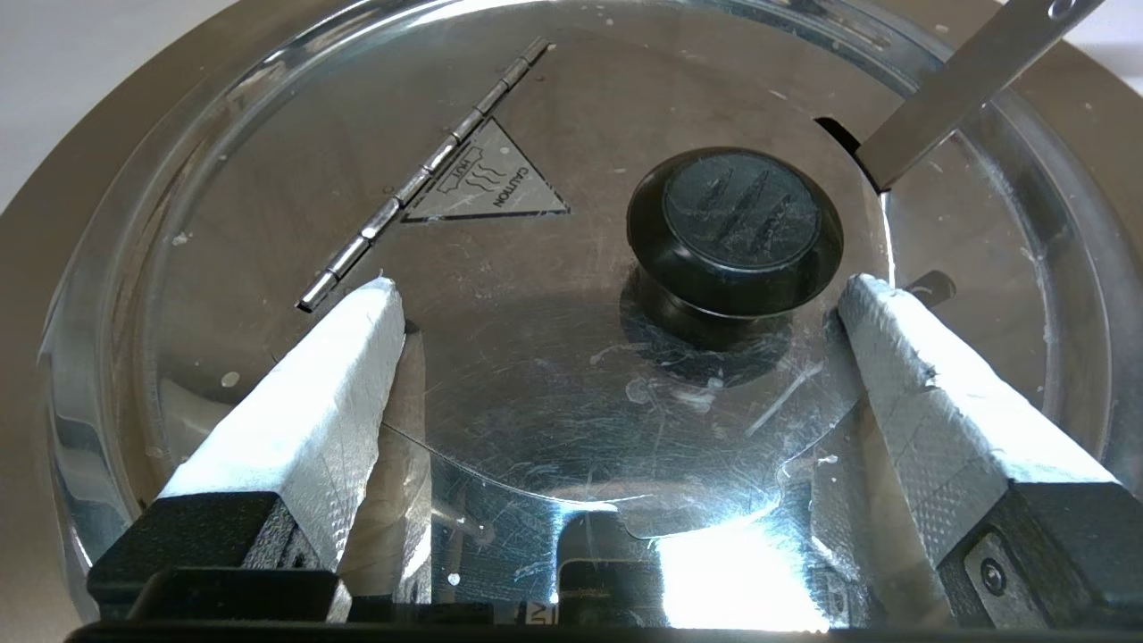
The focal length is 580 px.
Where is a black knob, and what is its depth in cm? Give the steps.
Location: (735, 227)
Edges: (639, 185), (830, 281)
Size in pixels = √((830 - 639)² + (281 - 185)²) = 214 px
True size ≈ 4.3 cm
Depth = focal length × true size / size in pixels = 580 × 4.3 / 214 = 11.7 cm
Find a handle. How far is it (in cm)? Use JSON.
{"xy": [955, 89], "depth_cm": 13.8}
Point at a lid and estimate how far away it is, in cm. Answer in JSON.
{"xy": [554, 394], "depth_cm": 12.3}
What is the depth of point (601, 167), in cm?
15.6
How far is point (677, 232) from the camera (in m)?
0.11
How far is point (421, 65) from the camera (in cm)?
18.1
